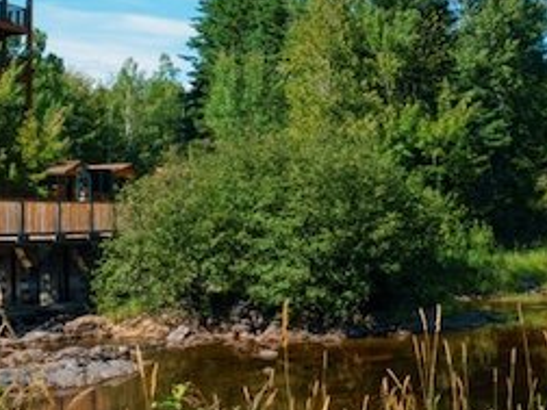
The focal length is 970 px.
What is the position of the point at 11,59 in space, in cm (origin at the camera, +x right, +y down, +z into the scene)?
(-1110, -617, 3998)

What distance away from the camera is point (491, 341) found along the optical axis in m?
23.1

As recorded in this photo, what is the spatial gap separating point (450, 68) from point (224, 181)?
18891 millimetres

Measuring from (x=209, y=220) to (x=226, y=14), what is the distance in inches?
1701

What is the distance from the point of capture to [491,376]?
18.0m

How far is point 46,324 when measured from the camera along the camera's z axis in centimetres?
2696

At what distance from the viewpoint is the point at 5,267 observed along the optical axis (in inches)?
1145

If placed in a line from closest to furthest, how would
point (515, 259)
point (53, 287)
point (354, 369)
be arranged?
point (354, 369)
point (53, 287)
point (515, 259)

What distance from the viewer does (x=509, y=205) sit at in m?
43.6

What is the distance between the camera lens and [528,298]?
34.4 m

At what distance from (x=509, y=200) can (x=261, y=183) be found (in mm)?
19446

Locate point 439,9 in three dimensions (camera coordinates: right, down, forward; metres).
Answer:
(7.54, -8.95, 44.26)

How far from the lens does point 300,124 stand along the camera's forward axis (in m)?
40.9

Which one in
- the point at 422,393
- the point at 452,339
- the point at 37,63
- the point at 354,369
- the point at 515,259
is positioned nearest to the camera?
the point at 422,393

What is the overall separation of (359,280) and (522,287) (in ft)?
42.1

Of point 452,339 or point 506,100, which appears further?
point 506,100

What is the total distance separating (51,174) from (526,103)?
2136 centimetres

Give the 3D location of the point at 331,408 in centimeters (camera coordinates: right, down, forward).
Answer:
(87, 315, 1545)

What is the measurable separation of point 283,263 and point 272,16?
134ft

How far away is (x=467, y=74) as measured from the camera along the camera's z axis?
41498mm

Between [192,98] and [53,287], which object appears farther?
[192,98]

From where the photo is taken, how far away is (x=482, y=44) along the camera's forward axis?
139 feet

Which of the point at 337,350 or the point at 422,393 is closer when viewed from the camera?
the point at 422,393
